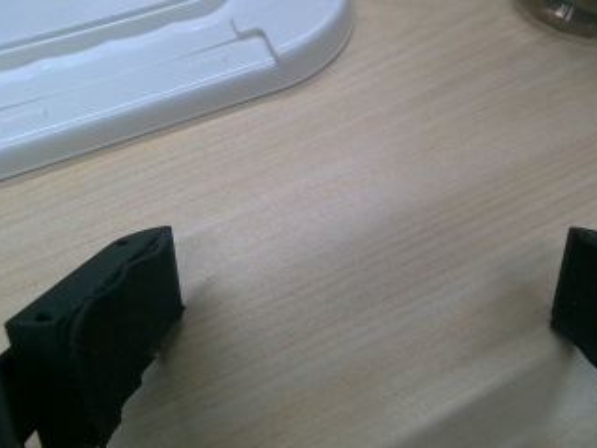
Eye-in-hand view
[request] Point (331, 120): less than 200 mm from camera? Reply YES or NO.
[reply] YES
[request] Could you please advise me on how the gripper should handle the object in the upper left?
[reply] Please close the fingers gently on its raised rim, as its smooth surface may be slippery.
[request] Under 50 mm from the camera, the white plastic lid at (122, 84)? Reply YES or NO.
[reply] NO
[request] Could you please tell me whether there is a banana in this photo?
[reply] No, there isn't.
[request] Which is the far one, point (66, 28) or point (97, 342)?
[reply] Point (66, 28)
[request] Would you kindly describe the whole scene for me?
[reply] The view looks down on a pale wood-grain surface, with the dark fingers of a gripper at the lower left and right edges. A white plastic object with a rounded corner and a stepped, wavy edge sits at the upper left. Part of a shiny, see-through brownish item is just visible in the top right corner.
